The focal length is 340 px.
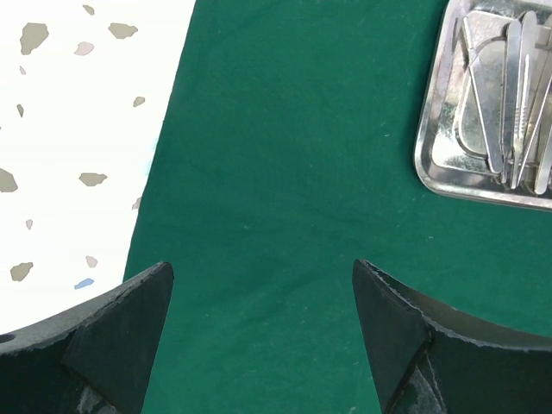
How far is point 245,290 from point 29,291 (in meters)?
0.168

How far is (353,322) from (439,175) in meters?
0.145

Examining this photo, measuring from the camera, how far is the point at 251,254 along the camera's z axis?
0.272 metres

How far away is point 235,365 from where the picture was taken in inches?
11.46

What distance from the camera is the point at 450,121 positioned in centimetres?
26.8

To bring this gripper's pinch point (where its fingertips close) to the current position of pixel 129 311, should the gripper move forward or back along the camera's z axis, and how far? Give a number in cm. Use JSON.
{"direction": "back", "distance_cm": 4.5}

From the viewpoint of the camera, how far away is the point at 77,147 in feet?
0.793

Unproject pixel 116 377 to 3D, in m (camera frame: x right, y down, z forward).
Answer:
(-0.047, 0.047, 0.094)

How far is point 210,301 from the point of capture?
0.907 ft

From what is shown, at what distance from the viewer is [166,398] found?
0.955 feet

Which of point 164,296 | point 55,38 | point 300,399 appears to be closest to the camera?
point 164,296

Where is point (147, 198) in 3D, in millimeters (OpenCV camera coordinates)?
(-102, -8, 254)

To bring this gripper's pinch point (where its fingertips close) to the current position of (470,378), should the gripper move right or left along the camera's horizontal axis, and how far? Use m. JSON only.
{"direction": "right", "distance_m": 0.042}

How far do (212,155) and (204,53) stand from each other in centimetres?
7.2

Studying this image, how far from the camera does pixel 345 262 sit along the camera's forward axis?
283mm

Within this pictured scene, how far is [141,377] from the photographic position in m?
0.111

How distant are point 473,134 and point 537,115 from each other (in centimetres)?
5.9

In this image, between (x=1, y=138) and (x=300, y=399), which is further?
(x=300, y=399)

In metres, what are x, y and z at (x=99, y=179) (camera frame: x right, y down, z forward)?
(-0.135, -0.022, 0.248)

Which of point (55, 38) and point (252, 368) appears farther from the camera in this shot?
point (252, 368)

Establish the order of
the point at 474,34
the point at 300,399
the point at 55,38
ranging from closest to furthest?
1. the point at 55,38
2. the point at 474,34
3. the point at 300,399

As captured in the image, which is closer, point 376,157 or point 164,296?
point 164,296

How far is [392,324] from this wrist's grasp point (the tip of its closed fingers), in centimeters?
6.5

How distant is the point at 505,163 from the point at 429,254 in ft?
0.328

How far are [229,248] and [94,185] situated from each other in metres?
0.112

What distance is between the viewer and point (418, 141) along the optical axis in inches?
10.55

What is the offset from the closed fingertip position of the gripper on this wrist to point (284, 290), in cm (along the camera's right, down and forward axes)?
(1.0, 4.3, 13.4)
